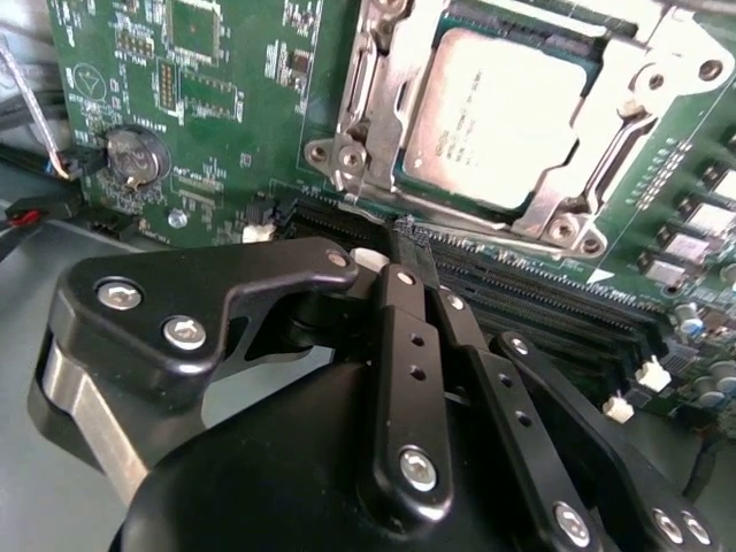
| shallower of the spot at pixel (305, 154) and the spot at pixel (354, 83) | the spot at pixel (354, 83) |
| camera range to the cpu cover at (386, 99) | 12.8 centimeters |
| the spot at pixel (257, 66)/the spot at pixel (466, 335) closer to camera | the spot at pixel (466, 335) |
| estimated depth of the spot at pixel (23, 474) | 11.9 centimeters |
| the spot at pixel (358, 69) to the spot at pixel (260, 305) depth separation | 3.1 centimeters |
